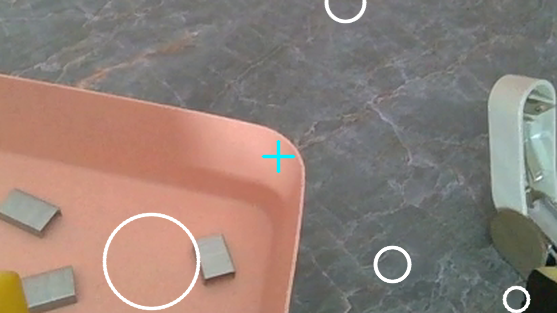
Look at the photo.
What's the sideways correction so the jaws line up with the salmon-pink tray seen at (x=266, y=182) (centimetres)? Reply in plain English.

The lateral move that lines the hand up with the salmon-pink tray seen at (x=266, y=182) is 0.1 cm left.

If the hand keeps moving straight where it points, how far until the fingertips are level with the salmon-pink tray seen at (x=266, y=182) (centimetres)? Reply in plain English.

Along where the gripper points, the separation between its tips and the salmon-pink tray seen at (x=266, y=182) is 11.6 cm.

